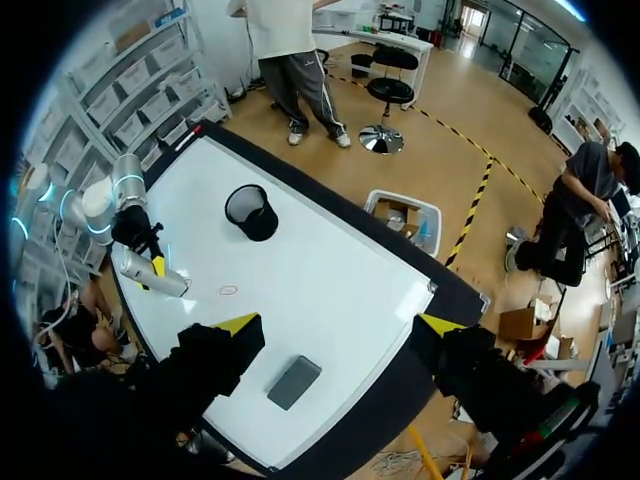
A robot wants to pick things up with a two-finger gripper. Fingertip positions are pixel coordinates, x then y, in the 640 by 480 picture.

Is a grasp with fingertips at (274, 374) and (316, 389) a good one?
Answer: Yes

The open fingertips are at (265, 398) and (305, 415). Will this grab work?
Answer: No

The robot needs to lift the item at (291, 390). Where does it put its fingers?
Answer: [[281, 369], [310, 391]]

